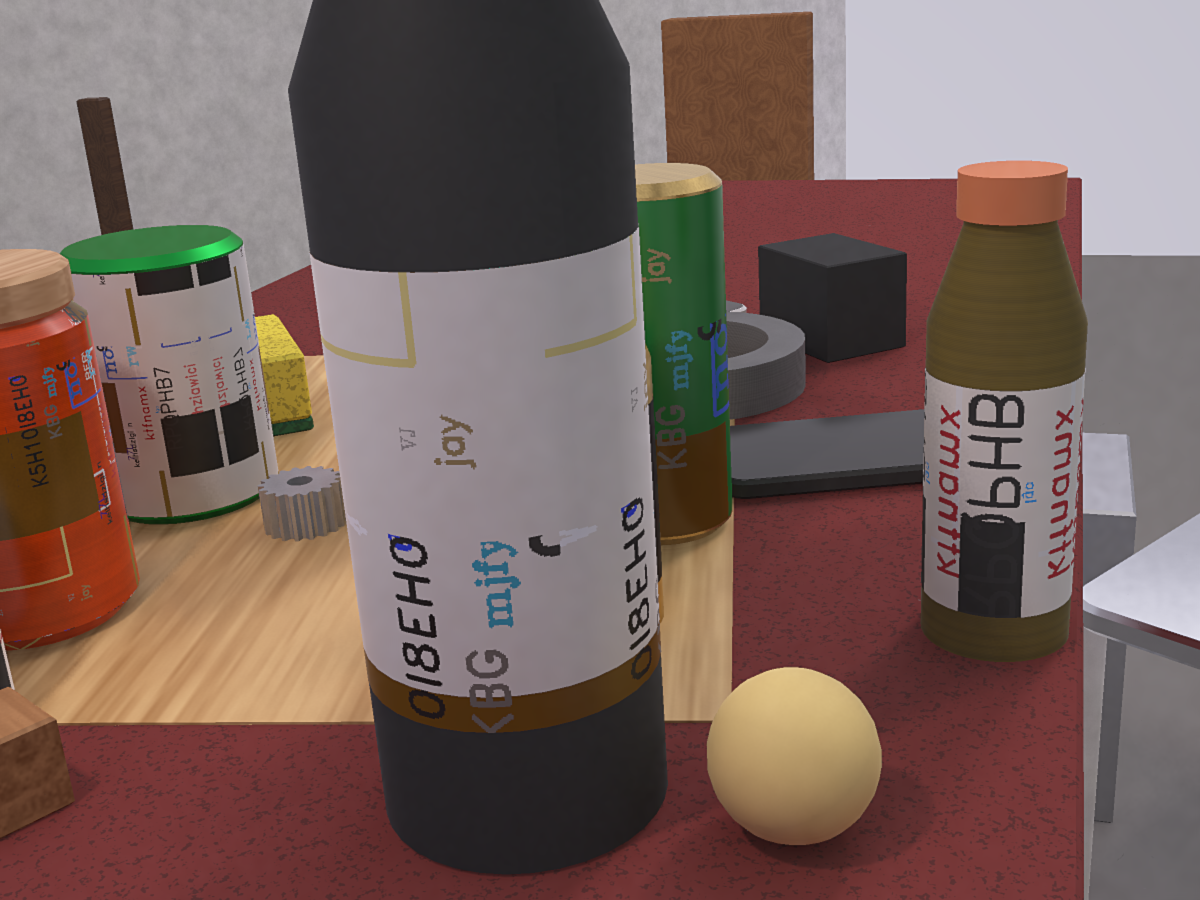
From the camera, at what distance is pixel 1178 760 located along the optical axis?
191.3 cm

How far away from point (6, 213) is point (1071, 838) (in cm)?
383.0

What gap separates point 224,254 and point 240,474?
9.0cm

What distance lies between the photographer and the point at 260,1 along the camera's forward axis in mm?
4036

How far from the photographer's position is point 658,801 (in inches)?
14.08

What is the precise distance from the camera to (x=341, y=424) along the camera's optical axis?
0.317 meters

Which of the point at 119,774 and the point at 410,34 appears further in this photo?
the point at 119,774

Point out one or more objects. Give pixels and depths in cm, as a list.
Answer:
- can (177,368): 54.0 cm
- ball (794,756): 32.1 cm

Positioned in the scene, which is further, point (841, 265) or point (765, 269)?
point (765, 269)

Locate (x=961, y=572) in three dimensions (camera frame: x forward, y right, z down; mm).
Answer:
(416, 109, 37)

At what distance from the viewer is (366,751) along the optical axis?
396 millimetres

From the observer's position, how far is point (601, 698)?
32.9cm

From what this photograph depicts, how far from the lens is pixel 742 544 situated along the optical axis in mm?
513

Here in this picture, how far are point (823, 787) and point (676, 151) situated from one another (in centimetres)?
346.4

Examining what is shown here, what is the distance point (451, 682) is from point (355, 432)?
62mm

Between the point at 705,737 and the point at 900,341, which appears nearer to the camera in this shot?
the point at 705,737

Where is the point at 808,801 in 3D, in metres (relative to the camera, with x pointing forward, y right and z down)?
(0.321, 0.048, 0.082)

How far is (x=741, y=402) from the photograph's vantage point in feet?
2.102
